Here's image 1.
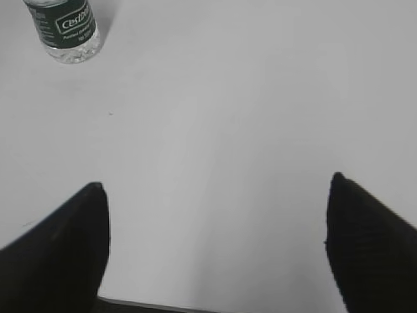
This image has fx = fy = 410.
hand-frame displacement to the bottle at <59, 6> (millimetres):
left by 136, up by 14, forward by 282
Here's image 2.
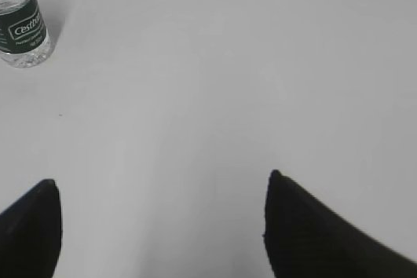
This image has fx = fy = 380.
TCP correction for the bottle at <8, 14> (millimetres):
left by 141, up by 14
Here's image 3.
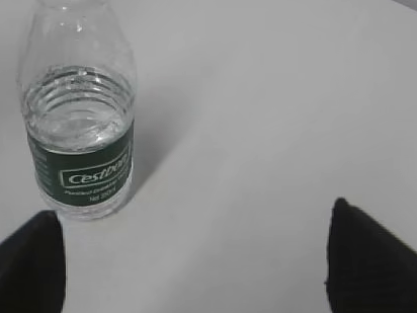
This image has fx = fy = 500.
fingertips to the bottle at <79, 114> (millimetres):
134
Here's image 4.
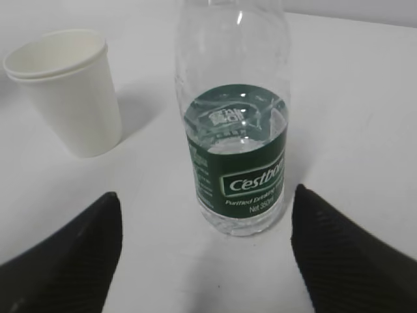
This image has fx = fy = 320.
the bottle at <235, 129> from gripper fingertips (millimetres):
42
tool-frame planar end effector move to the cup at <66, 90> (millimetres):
left by 97, up by 14
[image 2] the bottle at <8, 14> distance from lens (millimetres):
367
